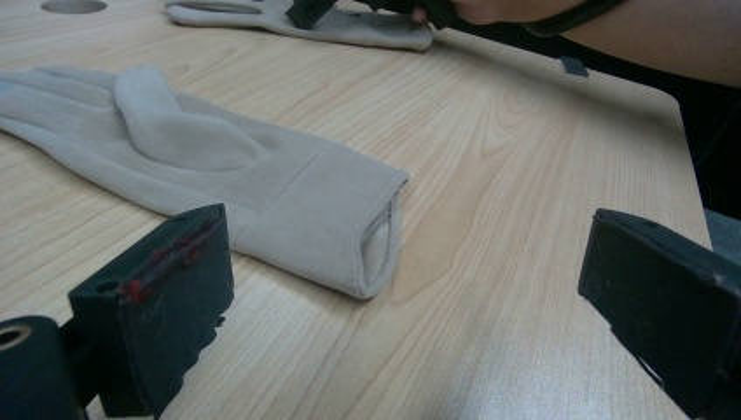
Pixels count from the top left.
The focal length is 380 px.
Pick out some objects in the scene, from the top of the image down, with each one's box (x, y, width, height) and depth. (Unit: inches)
- beige glove: [166, 0, 267, 51], 14.0 in
- beige glove: [0, 68, 407, 231], 6.9 in

